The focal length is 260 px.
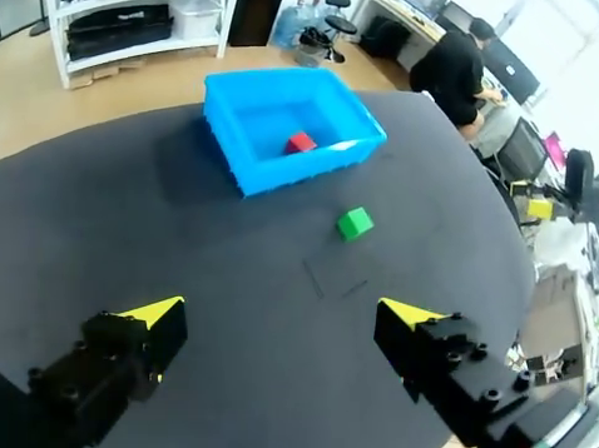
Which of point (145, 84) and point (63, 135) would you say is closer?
point (63, 135)

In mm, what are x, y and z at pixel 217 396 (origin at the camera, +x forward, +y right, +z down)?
(212, -77, 173)

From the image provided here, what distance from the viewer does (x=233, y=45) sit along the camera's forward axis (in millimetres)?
1617

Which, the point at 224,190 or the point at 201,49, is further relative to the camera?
the point at 201,49

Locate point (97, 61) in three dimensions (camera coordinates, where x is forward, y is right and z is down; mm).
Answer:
(993, -1194, -953)

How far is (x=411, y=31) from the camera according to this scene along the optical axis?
2131 mm

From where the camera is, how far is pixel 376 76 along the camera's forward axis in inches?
83.80

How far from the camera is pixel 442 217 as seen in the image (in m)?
0.451

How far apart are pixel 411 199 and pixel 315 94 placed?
10.07 inches

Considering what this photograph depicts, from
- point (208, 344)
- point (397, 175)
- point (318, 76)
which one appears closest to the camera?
point (208, 344)

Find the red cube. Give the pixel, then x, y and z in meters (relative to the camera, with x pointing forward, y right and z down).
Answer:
(302, 144), at (0.348, 0.005, -0.108)

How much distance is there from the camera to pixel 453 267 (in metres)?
0.407

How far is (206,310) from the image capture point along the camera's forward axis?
248 millimetres

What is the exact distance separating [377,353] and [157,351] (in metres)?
0.289

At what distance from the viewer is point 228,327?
24.9cm

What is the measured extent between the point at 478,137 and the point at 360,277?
272.6cm

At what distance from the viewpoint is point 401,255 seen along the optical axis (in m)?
0.372

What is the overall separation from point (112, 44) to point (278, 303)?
1.710 metres
